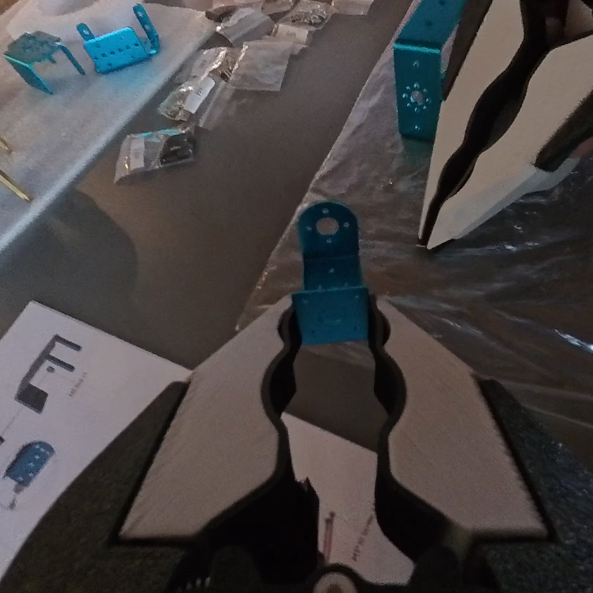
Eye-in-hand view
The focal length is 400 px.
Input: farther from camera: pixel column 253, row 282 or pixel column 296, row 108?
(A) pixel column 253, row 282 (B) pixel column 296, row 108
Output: B
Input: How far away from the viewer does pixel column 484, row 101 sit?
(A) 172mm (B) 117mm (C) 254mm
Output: A
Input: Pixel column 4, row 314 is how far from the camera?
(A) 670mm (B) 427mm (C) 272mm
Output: C
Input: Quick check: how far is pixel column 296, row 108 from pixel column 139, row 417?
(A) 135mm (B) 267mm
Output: B
